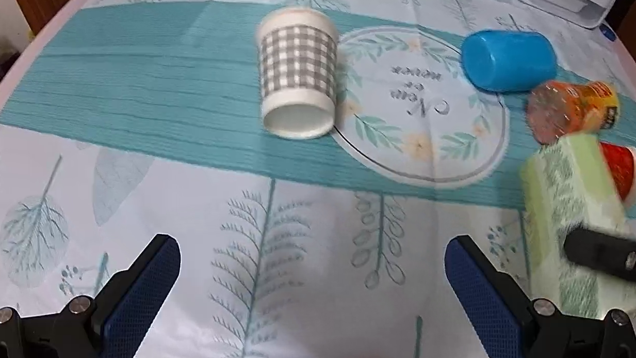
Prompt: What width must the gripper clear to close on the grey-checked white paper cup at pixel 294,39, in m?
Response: 0.055

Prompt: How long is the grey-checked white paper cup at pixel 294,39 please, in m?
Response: 0.103

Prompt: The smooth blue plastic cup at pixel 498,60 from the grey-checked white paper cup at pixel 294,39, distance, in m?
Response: 0.194

